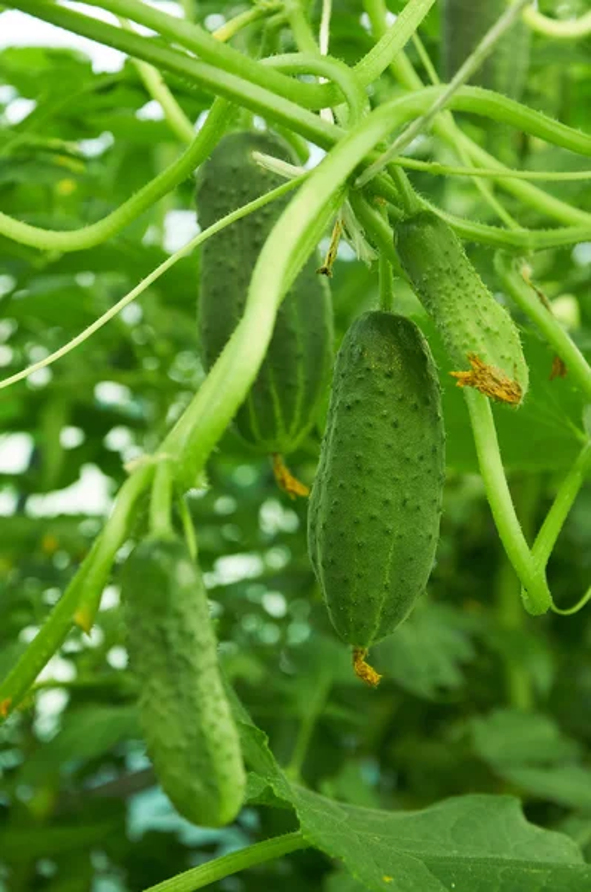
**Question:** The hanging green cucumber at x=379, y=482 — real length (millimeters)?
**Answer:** 103

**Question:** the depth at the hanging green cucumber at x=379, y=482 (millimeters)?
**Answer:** 533

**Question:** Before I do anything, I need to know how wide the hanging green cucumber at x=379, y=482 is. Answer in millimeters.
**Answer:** 36

